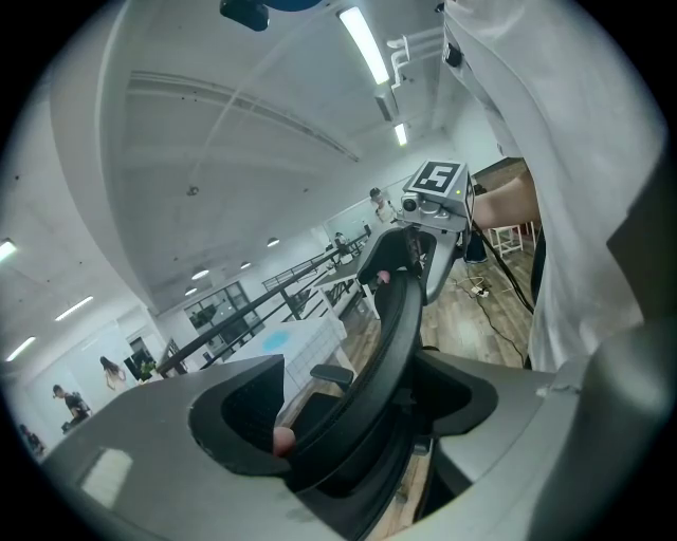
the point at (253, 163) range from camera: 2583 millimeters
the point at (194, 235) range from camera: 3280 millimeters
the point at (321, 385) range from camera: 1400 millimeters
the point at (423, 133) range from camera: 3357 millimeters
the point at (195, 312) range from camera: 4940 millimeters
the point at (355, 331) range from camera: 2018 millimeters
